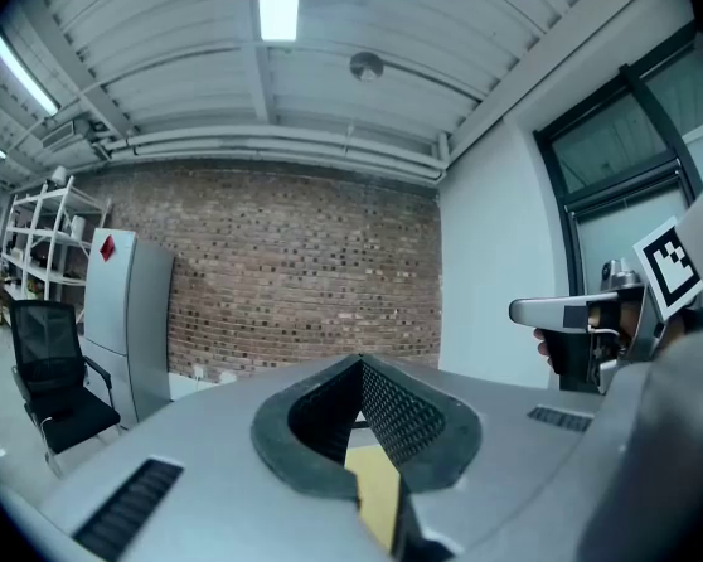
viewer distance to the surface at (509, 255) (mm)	1073
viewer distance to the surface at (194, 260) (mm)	1387
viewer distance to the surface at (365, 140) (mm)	1306
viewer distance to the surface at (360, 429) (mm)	1529
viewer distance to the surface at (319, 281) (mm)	1607
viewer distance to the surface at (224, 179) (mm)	1467
